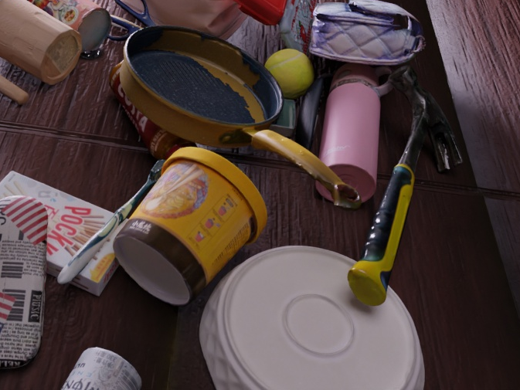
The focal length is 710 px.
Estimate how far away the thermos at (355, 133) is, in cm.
83.9
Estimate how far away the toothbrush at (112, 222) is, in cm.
71.7
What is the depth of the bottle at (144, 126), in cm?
84.3
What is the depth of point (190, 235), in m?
0.631
